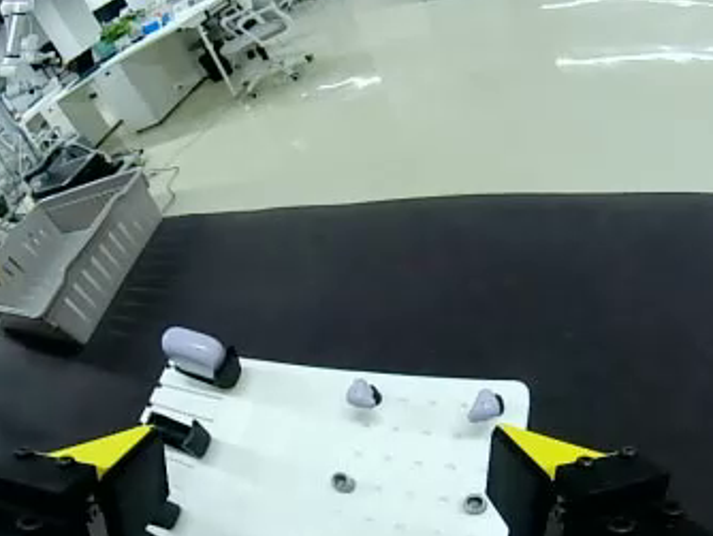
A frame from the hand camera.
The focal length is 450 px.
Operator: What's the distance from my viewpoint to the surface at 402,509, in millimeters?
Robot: Roughly 229 millimeters.
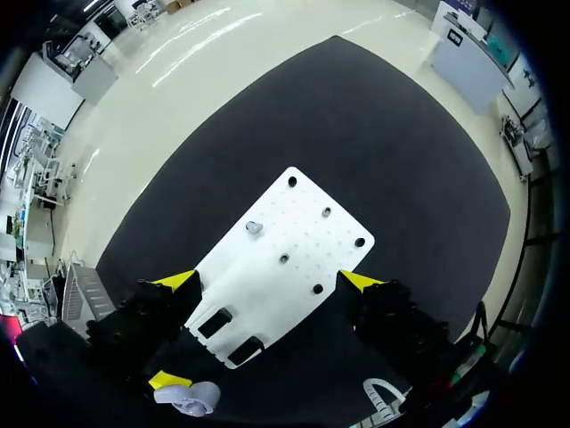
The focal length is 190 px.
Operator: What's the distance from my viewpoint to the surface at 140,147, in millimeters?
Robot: Roughly 329 millimeters.
